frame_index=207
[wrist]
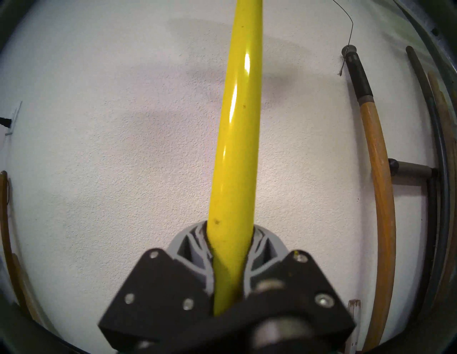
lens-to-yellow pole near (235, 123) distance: 0.102 m.
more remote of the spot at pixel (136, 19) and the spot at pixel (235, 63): The spot at pixel (136, 19).
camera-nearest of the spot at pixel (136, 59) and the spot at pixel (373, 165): The spot at pixel (373, 165).
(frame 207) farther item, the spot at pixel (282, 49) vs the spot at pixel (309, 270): The spot at pixel (282, 49).
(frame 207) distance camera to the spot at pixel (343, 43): 0.400 m.
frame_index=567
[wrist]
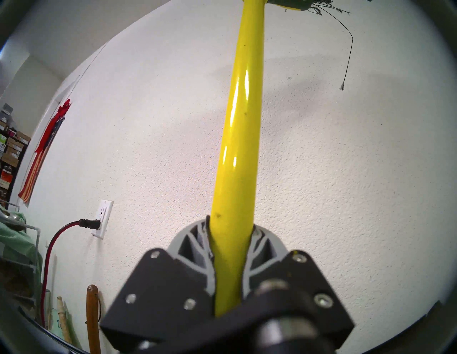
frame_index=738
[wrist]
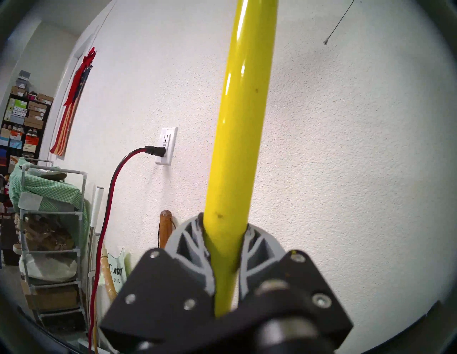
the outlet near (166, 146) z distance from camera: 0.495 m.
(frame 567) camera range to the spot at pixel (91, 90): 1.056 m.
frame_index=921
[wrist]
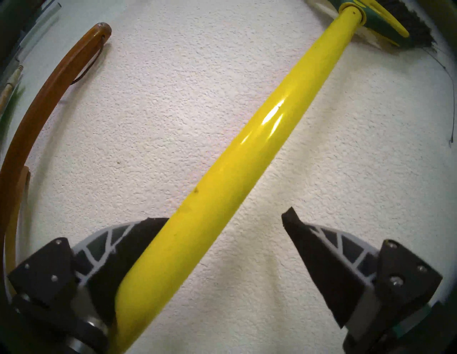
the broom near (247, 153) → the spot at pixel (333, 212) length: 0.111 m.
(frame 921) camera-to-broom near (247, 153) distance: 0.079 m.
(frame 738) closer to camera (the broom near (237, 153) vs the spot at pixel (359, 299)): The broom near (237, 153).
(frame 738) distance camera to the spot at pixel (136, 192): 0.550 m.
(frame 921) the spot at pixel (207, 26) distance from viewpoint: 0.186 m.
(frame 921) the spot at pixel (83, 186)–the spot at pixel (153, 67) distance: 0.151 m.
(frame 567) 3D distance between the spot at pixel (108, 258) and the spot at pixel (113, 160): 0.320 m.
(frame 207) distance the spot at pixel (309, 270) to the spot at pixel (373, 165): 0.347 m.
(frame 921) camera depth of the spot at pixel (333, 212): 0.141 m.
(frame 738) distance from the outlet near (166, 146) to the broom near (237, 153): 0.445 m.
